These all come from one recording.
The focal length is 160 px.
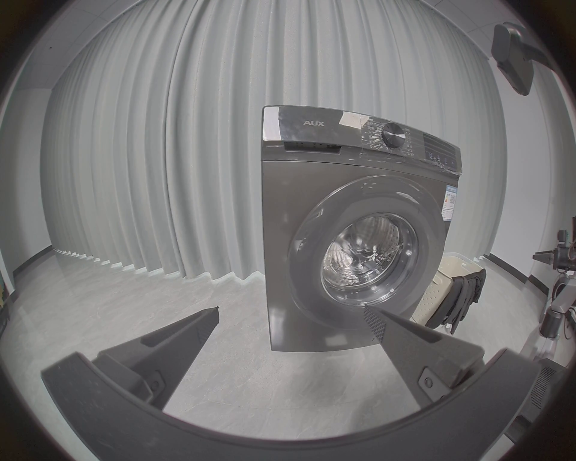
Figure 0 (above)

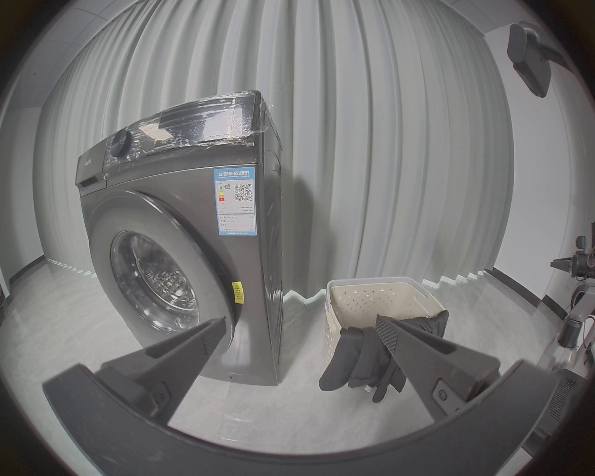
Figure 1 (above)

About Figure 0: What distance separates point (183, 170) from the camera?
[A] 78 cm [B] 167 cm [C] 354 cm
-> A
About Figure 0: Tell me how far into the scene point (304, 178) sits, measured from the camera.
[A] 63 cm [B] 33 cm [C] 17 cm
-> B
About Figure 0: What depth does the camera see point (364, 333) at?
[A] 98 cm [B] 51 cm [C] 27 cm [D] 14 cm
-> B
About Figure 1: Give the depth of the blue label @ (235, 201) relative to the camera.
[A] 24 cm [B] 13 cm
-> A
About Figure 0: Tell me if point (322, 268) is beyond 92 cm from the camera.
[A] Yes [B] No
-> B
